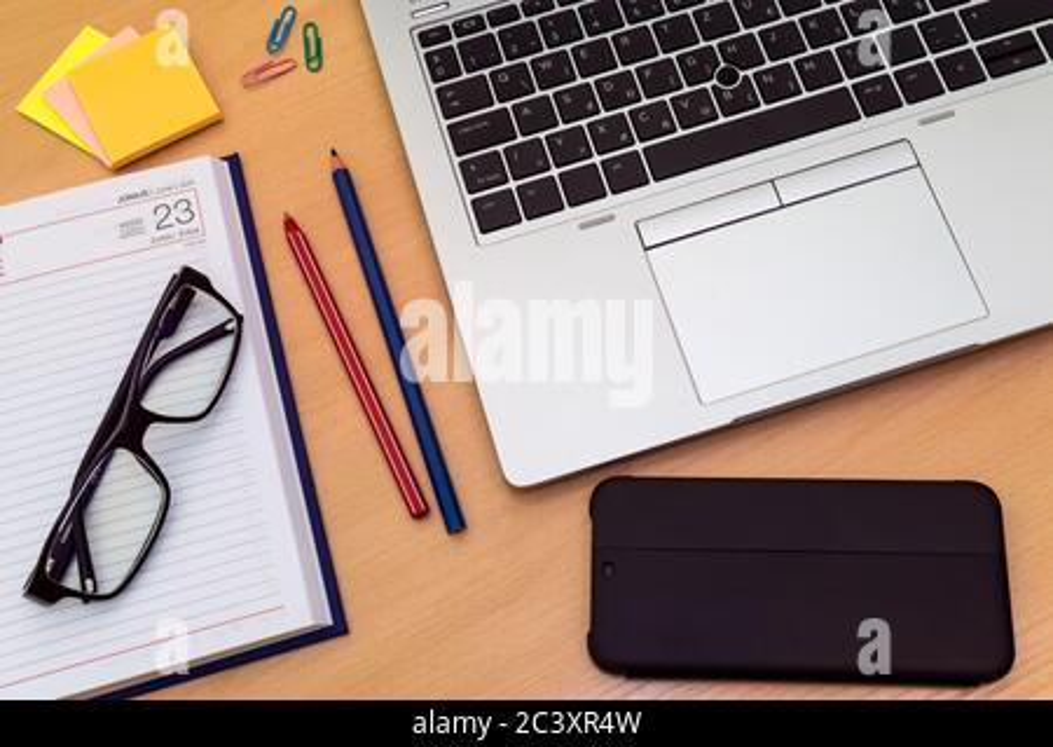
At what distance from the camera does the blue pencil at pixel (394, 347) appear? (in centimeters) No need to be exact.
Approximately 72 centimetres
At what distance from the camera does the red pencil at pixel (356, 371) appear? (in centimeters) No need to be exact.
Approximately 72 centimetres
At what distance from the camera does the blue notebook cover appear? (in centimeters) No need to be exact.
Approximately 71 centimetres
At what distance from the camera does the spot at (766, 169) appear? (in centimeters) No need to be exact.
Approximately 71 centimetres
At what distance from the camera does the black smartphone appear? (in centimeters) No need to be exact.
Approximately 66 centimetres
At what distance from the camera does the eyeglasses appear? (in centimeters) No need to be exact.
Approximately 71 centimetres
